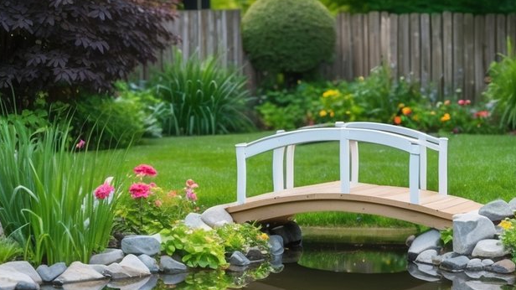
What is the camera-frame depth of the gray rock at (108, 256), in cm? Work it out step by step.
Opposite edges: (88, 263), (123, 252)
Physical span parallel to the image plane ≈ 28.8 cm
Span in pixels = √((123 − 88)² + (263 − 252)²) = 37 px
Focal length ≈ 1120 px
Depth = focal length × physical span ÷ span in pixels = 1120 × 28.8 ÷ 37 = 871.8 cm
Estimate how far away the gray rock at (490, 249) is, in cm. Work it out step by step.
Opposite edges: (473, 248), (509, 252)
Physical span parallel to the image plane ≈ 28.8 cm
Span in pixels = √((509 − 473)² + (252 − 248)²) = 36 px
Depth = focal length × physical span ÷ span in pixels = 1120 × 28.8 ÷ 36 = 896.0 cm
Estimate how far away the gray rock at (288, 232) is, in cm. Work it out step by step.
Opposite edges: (270, 233), (302, 233)
Physical span parallel to the image plane ≈ 29.3 cm
Span in pixels = 302 − 270 = 32 px
Depth = focal length × physical span ÷ span in pixels = 1120 × 29.3 ÷ 32 = 1025.5 cm
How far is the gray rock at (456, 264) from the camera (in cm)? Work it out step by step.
Opposite edges: (439, 263), (467, 264)
Physical span parallel to the image plane ≈ 22.7 cm
Span in pixels = √((467 − 439)² + (264 − 263)²) = 28 px
Depth = focal length × physical span ÷ span in pixels = 1120 × 22.7 ÷ 28 = 908.0 cm
